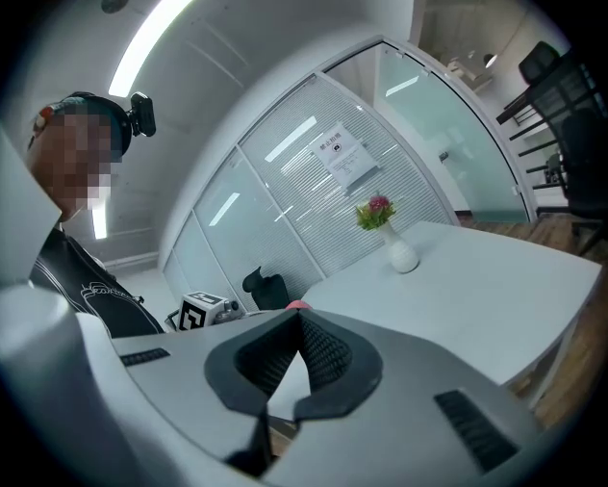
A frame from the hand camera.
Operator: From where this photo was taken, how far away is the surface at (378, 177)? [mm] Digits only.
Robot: 945
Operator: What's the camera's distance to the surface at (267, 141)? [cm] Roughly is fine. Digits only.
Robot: 120
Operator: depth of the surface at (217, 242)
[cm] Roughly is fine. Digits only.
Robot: 163
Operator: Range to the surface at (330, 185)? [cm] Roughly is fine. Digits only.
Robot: 108
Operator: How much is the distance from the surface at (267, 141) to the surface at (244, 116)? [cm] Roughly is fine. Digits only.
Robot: 56
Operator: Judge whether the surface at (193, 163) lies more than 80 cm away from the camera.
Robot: yep
